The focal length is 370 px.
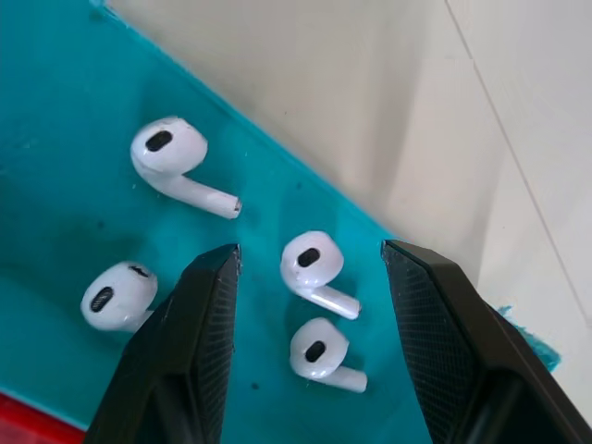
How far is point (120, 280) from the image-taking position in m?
0.091

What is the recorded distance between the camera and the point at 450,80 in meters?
0.137

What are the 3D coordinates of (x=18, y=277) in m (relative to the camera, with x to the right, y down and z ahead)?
(-0.075, 0.015, 0.099)

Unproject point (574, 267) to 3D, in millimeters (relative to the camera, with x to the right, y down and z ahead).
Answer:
(130, 21, 166)

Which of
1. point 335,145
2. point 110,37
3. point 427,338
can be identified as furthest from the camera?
point 335,145

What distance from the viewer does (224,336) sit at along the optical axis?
8.2 centimetres

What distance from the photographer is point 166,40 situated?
0.352 feet

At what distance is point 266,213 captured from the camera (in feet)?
0.391

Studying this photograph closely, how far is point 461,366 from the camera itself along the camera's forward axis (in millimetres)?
61

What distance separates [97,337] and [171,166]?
55 mm

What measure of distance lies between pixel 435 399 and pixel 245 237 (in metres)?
0.071

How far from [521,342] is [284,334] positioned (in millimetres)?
79

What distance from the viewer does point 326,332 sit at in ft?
0.391

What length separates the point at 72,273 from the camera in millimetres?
104

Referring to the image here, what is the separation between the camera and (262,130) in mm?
114

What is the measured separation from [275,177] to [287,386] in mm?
72

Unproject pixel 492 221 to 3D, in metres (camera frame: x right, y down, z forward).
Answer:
(0.084, 0.000, 0.152)

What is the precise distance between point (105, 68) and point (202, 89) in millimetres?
26

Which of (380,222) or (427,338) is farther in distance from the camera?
(380,222)

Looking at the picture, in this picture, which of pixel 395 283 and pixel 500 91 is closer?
pixel 395 283

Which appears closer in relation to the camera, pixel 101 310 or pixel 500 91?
pixel 101 310

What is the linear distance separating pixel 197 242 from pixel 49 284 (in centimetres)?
4.2

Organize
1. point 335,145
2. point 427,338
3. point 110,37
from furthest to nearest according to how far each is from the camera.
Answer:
point 335,145
point 110,37
point 427,338
